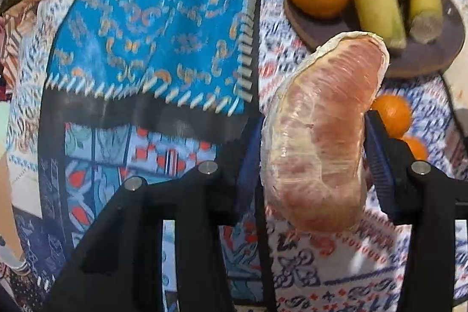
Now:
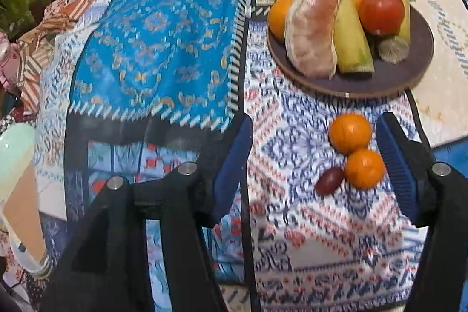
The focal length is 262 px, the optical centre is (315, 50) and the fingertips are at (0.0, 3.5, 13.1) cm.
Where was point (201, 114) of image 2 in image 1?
[204, 92]
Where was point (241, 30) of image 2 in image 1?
out of view
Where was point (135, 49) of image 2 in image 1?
[126, 13]
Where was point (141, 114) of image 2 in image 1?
[130, 90]
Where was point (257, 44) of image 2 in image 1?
[273, 13]
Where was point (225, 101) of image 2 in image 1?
[234, 77]
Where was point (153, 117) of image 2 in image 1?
[145, 94]
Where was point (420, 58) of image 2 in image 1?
[452, 39]
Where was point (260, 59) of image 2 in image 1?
[277, 29]
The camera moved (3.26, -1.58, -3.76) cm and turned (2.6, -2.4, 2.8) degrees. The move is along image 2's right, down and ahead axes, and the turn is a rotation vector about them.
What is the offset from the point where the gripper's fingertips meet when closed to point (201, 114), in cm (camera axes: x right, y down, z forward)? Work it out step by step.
Same point in image 1: (204, 92)
Lens distortion: too large to triangulate
Estimated depth: about 23.1 cm
Right of the camera: about -11.0 cm
Down from the camera: about 6.2 cm
From the fingertips = (right, down, depth) - fingertips = (-11.0, 6.2, 23.1) - (0.0, 3.5, 13.1) = (-11.0, 2.7, 10.0) cm
If I closed now, would that point be between the fingertips? no
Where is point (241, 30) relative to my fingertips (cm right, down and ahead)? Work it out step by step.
Same point in image 1: out of view, so can't triangulate
Estimated depth: about 29.4 cm
Right of the camera: about -8.6 cm
Down from the camera: about -2.3 cm
From the fingertips = (right, down, depth) - fingertips = (-8.6, -2.3, 29.4) - (0.0, 3.5, 13.1) = (-8.6, -5.8, 16.3) cm
If I closed now, would that point be between the fingertips? no
